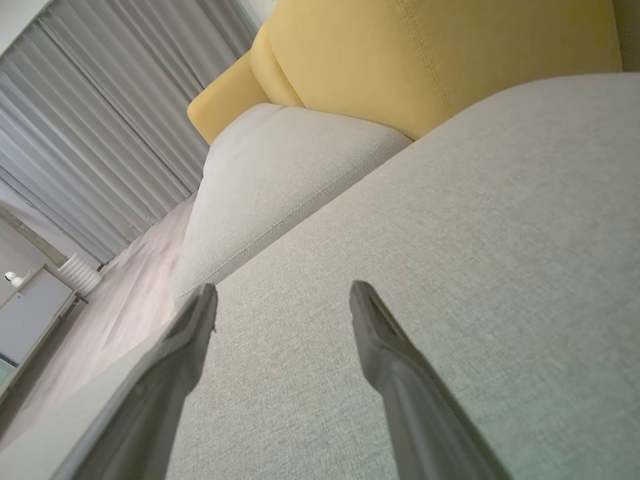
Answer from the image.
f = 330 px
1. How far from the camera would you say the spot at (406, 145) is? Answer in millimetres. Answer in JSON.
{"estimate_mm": 609}
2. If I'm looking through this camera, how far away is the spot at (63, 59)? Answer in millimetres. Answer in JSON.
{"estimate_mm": 2909}
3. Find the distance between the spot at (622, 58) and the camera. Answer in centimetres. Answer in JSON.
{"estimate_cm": 56}
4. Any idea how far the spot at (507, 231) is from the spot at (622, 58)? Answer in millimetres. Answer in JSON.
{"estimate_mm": 554}
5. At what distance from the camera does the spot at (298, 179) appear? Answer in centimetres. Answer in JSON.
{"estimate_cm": 63}
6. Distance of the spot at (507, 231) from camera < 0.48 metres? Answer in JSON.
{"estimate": true}
